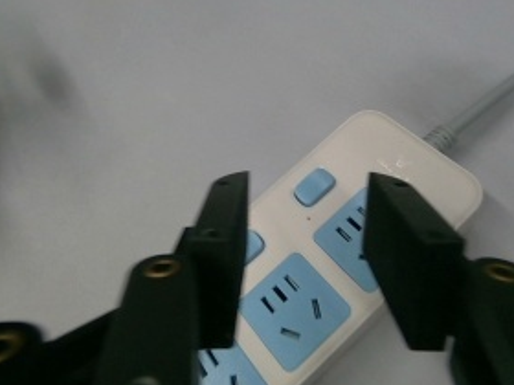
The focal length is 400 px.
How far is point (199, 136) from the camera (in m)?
0.250
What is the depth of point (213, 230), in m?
0.076
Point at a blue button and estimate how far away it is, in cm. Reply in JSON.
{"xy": [318, 184], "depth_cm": 18.1}
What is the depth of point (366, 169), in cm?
17.9
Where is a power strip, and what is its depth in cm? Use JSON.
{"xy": [312, 301], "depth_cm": 15.7}
